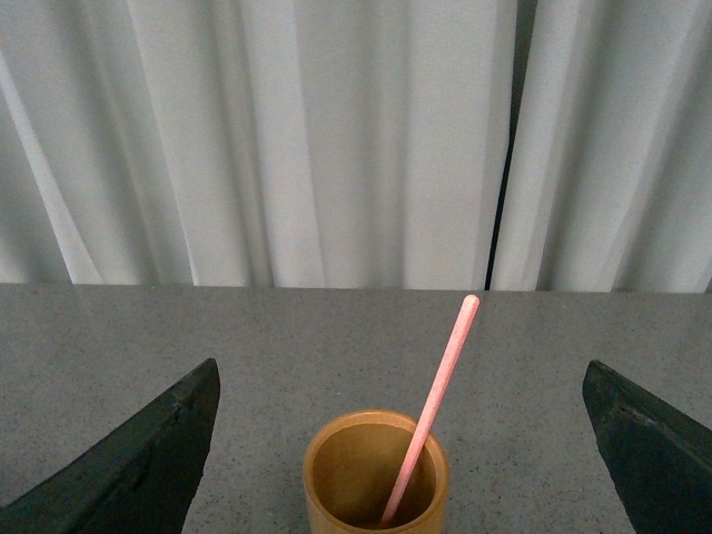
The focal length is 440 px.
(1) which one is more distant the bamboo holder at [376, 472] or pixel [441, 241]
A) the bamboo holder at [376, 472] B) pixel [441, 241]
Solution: B
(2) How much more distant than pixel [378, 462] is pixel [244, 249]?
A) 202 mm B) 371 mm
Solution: B
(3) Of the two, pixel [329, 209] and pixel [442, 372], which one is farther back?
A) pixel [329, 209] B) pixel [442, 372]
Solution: A
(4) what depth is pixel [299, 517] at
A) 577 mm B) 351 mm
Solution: B
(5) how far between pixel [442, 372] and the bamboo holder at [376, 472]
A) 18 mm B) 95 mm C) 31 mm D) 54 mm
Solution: B
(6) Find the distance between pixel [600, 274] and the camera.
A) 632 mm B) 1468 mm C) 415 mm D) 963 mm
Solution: A
